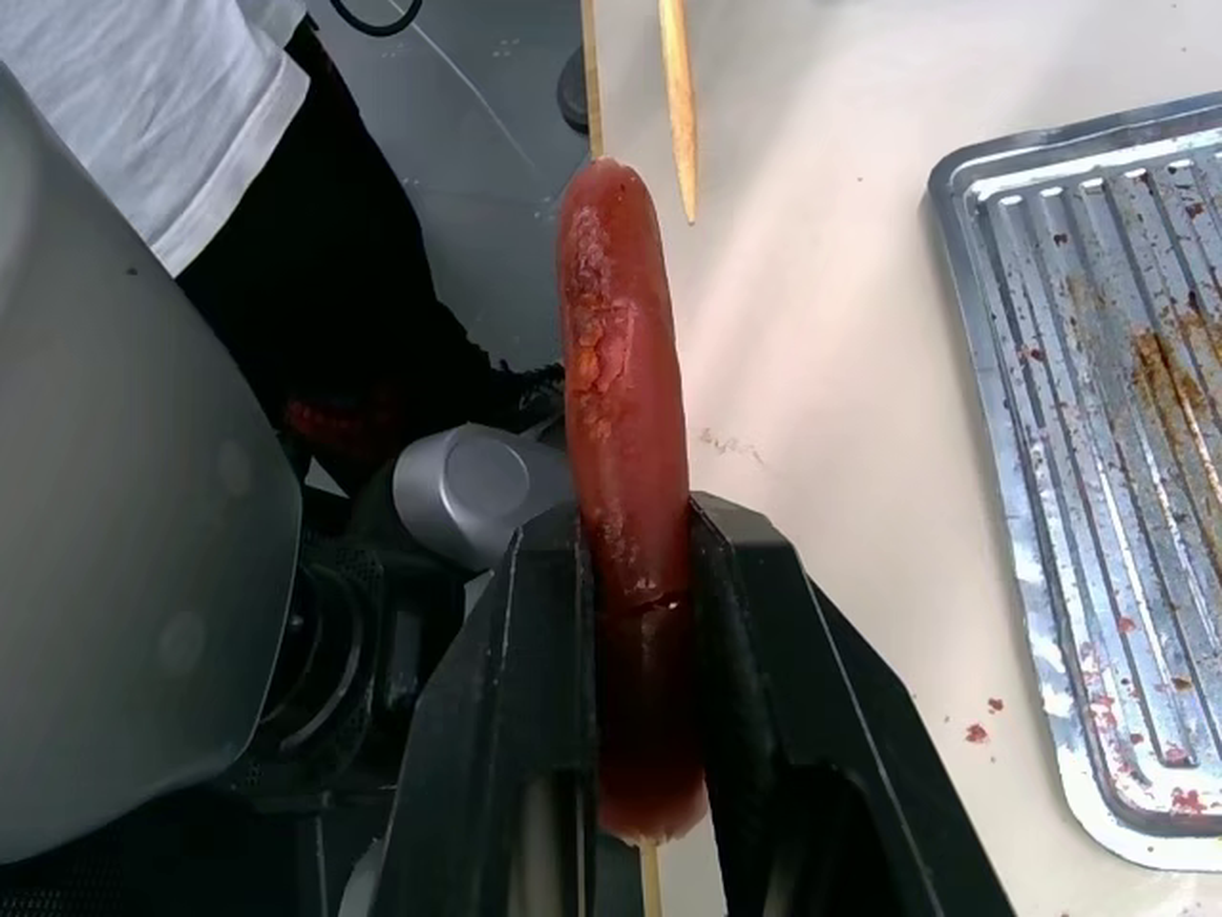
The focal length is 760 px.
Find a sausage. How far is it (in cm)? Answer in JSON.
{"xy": [625, 425], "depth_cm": 8.4}
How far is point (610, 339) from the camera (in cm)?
8.7
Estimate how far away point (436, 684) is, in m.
0.06
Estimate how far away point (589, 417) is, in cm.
8.5
